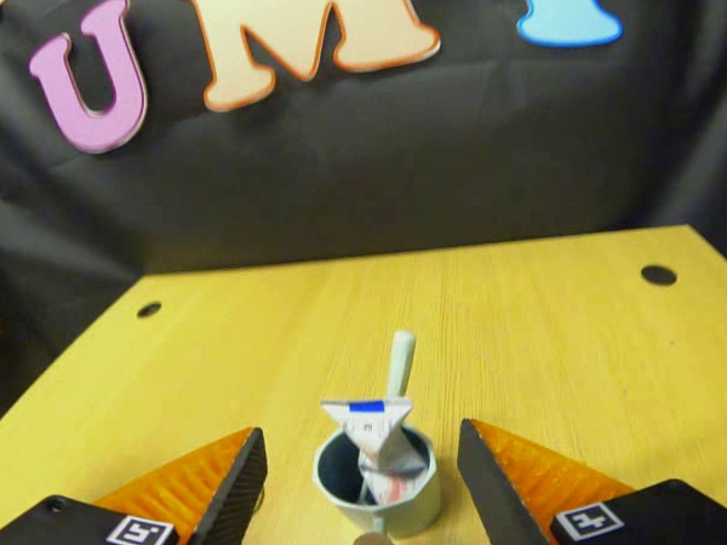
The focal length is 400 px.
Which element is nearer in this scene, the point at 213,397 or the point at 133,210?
the point at 213,397

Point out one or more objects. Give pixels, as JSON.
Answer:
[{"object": "cup", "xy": [376, 498]}, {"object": "toothpaste", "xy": [376, 435]}]

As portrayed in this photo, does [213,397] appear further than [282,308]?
No

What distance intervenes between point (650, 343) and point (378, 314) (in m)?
0.315

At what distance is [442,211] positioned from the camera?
1.937 feet

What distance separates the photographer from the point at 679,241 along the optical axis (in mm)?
436

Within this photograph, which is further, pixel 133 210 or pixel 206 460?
pixel 133 210

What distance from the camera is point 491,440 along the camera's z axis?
0.123 meters

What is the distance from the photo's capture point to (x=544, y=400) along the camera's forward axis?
288mm

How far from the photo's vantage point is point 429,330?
0.420 meters

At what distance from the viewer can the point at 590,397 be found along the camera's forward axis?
273 millimetres

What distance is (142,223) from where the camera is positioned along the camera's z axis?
63.5 cm

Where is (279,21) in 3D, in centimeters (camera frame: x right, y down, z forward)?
(-12.4, -42.6, 45.8)

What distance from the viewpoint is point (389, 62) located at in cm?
48.2

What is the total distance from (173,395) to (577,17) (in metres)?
0.812

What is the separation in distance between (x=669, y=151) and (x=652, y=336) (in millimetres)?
419

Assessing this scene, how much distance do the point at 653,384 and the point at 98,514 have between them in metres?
0.377

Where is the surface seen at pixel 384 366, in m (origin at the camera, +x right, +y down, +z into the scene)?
(0.022, 0.108, 0.384)
